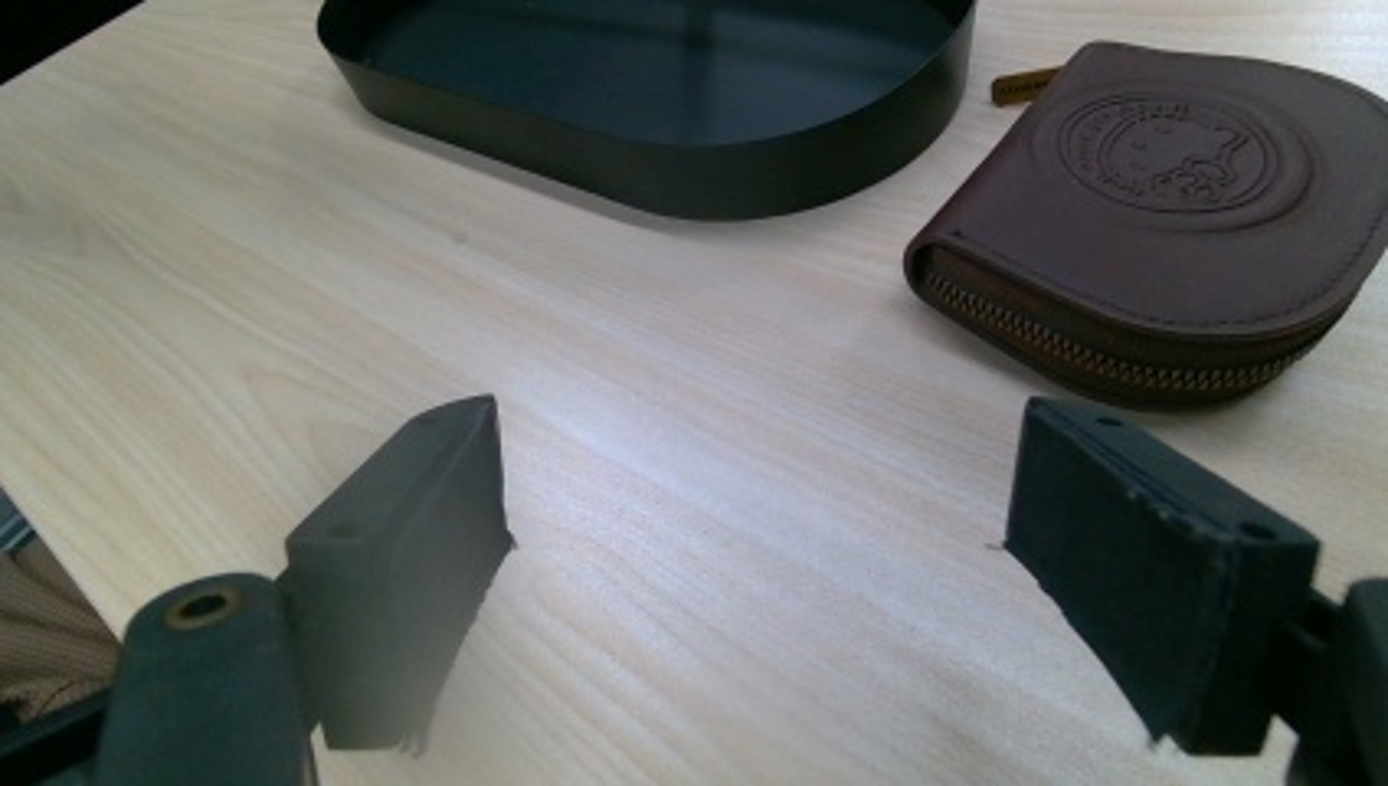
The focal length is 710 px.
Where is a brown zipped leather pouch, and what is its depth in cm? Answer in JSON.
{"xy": [1167, 214], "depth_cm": 16.3}
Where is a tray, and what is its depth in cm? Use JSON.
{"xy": [656, 99], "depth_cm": 27.5}
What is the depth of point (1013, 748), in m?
0.131
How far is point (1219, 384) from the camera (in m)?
0.153
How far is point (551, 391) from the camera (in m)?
0.202
